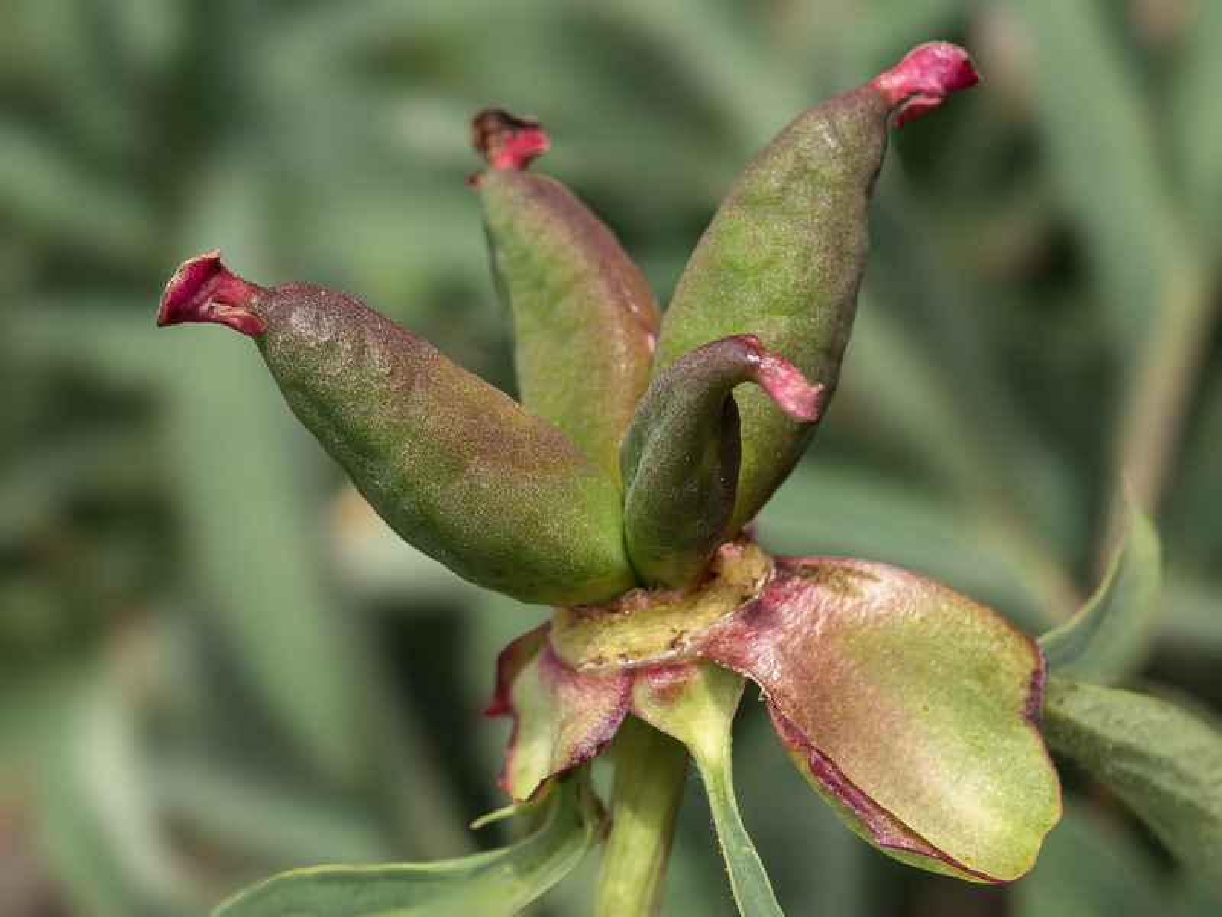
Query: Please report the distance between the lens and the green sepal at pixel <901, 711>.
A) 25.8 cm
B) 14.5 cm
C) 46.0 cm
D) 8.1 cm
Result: B)
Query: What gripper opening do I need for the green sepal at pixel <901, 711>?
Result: 1.6 cm
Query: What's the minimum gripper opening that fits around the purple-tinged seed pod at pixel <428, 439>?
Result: 1.0 cm
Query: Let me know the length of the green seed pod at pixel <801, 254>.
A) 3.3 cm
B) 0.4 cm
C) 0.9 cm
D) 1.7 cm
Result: A)
